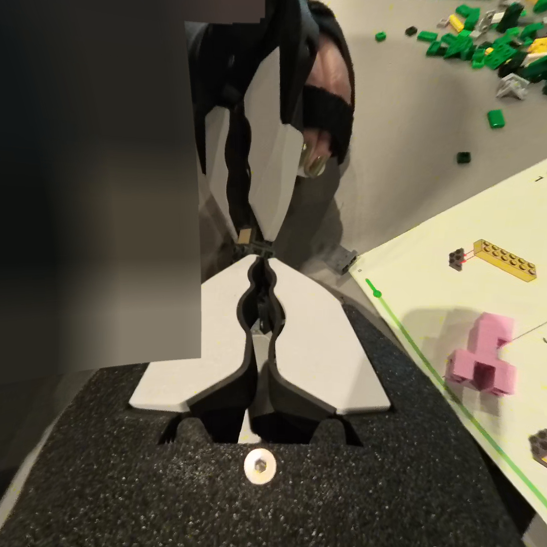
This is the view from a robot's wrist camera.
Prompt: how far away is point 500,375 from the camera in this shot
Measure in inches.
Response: approx. 5.1 inches

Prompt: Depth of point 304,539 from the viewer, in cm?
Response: approx. 4.0 centimetres

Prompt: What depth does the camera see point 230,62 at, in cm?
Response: approx. 15.7 centimetres

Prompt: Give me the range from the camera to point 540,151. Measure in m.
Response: approx. 0.200 metres

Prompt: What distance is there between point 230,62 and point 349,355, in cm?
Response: approx. 17.2 centimetres

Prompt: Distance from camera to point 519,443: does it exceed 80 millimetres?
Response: yes

